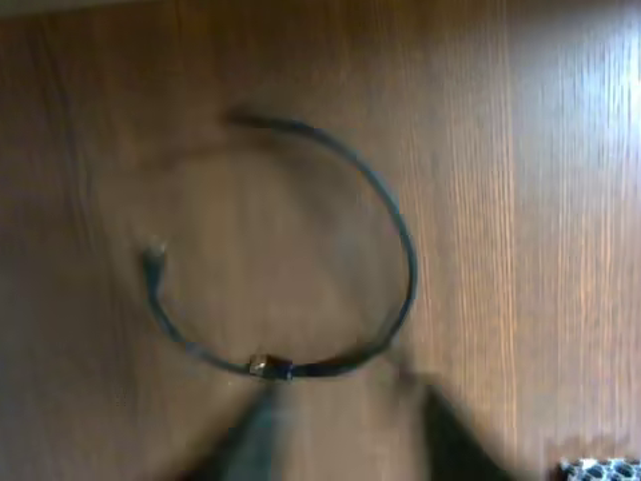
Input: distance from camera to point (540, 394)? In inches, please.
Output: 12in.
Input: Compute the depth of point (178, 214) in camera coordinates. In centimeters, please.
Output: 32cm.
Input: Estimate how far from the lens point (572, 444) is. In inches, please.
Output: 12in.
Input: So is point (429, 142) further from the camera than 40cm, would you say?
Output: No.
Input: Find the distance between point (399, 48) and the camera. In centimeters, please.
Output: 27cm.
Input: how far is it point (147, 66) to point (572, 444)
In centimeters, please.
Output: 41cm.
